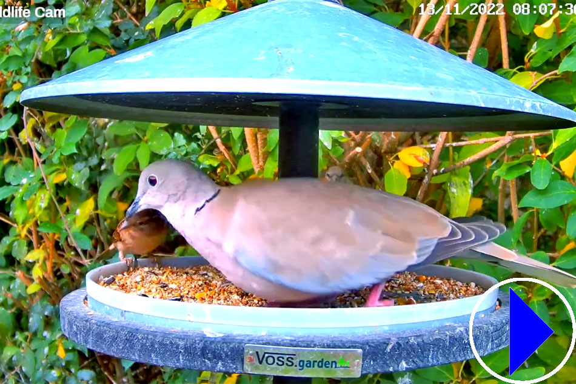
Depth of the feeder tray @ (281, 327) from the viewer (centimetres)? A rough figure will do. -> Somewhere near 62 centimetres.
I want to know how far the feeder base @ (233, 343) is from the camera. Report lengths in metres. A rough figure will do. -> Estimated at 0.61 metres.
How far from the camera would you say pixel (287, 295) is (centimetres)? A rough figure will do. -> Its depth is about 69 centimetres.
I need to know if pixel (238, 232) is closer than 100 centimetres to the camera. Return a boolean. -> True
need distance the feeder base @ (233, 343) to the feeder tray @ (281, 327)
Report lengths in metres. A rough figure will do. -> Somewhere around 0.04 metres.
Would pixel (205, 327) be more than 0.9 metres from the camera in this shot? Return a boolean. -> False
